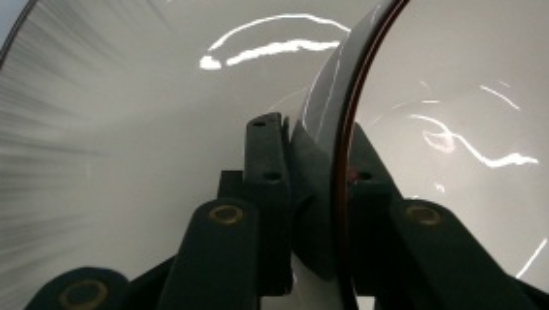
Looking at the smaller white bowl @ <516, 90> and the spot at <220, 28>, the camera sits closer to the smaller white bowl @ <516, 90>.
